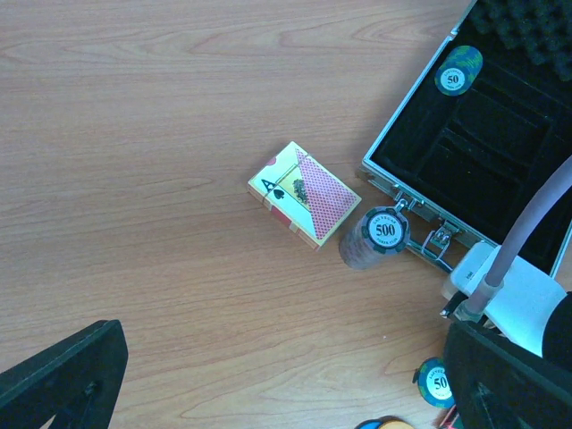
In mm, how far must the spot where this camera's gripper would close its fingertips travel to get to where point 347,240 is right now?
226

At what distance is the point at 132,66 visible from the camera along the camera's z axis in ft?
1.261

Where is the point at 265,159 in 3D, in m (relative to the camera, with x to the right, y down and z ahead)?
(-0.017, -0.059, 0.362)

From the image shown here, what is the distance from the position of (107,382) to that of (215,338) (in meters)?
0.223

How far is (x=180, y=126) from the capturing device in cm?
36.5

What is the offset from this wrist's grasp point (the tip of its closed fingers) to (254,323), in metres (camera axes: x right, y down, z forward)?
(-0.026, 0.060, 0.212)

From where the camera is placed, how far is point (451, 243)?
13.83 inches

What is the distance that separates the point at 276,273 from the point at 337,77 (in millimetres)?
241

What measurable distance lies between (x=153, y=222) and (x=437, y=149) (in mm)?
298

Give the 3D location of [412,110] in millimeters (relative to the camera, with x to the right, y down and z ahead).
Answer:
(138, -113, 370)

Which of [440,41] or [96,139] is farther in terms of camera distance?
[440,41]

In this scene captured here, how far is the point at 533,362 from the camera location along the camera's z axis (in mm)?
67

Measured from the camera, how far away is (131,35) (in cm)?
39.9

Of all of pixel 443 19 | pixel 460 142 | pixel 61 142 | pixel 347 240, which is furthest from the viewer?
pixel 443 19

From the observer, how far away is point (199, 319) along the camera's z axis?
0.304m

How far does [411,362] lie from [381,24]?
15.66 inches

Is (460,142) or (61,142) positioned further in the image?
(460,142)

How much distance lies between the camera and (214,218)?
336mm

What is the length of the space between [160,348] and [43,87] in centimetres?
29.8

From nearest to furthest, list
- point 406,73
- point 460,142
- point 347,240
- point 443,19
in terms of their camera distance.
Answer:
point 347,240 → point 460,142 → point 406,73 → point 443,19

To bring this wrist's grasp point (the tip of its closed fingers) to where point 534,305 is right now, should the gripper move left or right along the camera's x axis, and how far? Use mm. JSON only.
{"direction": "right", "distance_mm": 143}

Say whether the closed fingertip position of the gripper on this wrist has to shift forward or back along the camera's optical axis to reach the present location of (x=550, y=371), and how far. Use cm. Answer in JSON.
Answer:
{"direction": "back", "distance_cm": 3.2}

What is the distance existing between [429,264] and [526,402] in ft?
0.970

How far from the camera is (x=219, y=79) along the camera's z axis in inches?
15.35

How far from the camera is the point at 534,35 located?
0.364 meters

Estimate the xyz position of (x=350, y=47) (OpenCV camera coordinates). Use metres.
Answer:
(0.083, -0.206, 0.424)

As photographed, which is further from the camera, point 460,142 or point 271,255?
point 460,142
